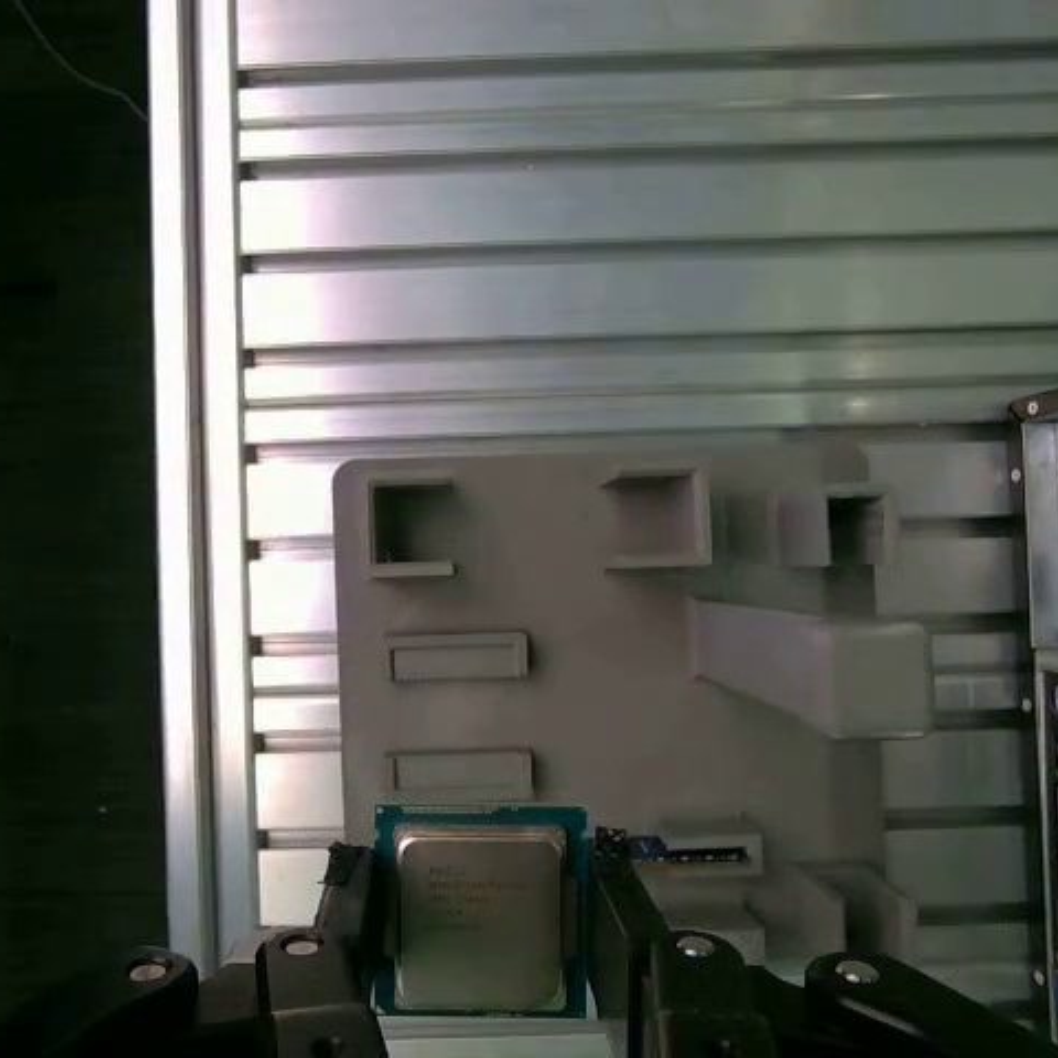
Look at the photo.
[request] I need the width of the small square silver-topped cpu. (Unit: centimetres) Round it. Reply in plain English.
[reply] Best guess: 3 centimeters.
[request] What's the distance from my viewpoint to the small square silver-topped cpu, in centimetres? Round it. Reply in plain English.
[reply] The camera is 15 centimeters from the small square silver-topped cpu.
